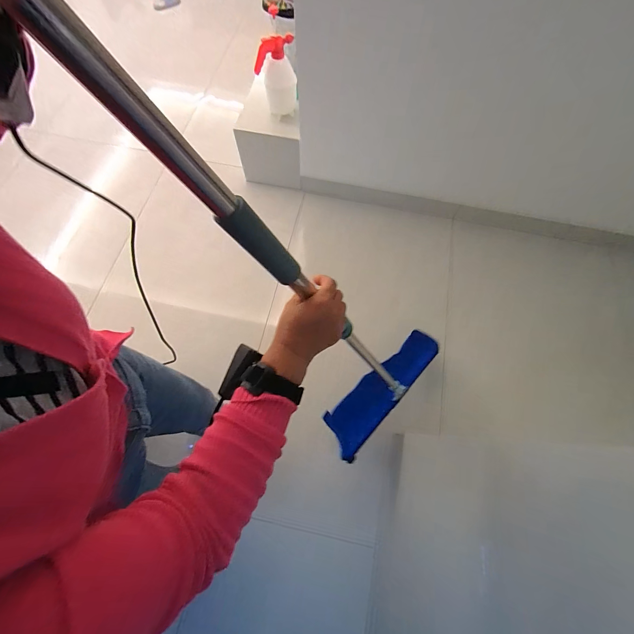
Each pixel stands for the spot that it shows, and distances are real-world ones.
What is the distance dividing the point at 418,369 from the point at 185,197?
114.7cm

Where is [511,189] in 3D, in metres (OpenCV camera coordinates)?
(0.852, -0.559, 1.287)

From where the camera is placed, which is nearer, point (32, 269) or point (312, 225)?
point (32, 269)

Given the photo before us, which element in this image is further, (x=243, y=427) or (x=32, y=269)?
(x=243, y=427)

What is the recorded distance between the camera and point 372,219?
1449mm

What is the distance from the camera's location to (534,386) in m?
1.336

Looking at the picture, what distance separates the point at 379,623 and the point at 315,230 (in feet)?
4.694

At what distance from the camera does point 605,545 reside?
61.4 cm

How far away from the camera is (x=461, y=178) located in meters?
1.226

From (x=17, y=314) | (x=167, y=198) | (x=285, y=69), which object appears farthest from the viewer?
(x=167, y=198)

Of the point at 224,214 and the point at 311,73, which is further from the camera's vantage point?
the point at 311,73

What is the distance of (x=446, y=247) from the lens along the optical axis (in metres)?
1.492

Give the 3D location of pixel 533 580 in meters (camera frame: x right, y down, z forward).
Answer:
(0.451, 0.548, 0.611)

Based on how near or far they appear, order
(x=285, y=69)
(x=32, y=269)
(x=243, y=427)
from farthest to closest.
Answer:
(x=285, y=69) → (x=243, y=427) → (x=32, y=269)

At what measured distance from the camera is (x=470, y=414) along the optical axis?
1.278m

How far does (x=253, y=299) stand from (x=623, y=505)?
53.13 inches

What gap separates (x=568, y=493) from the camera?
69.7 cm

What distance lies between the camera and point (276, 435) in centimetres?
30.9

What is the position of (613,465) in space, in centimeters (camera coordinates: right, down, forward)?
(71.8, 36.1, 71.2)

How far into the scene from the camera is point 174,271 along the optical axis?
133.3 centimetres

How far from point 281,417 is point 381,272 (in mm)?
1337

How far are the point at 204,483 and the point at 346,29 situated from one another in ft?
3.983

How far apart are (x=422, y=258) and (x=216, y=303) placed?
1.066 m
